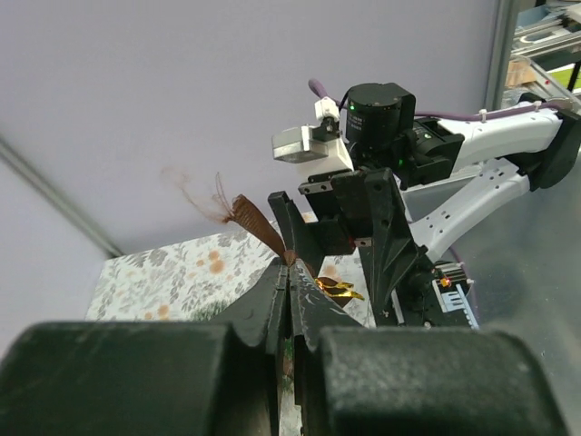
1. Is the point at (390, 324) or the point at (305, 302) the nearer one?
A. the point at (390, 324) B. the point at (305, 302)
B
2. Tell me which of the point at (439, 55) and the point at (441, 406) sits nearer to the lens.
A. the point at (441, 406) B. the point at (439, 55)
A
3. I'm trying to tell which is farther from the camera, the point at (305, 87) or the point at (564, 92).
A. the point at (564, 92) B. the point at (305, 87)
A
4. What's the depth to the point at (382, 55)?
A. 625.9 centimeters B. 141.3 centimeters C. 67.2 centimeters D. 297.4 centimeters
C
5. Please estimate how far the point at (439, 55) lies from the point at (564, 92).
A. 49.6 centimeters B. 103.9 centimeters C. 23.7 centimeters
A
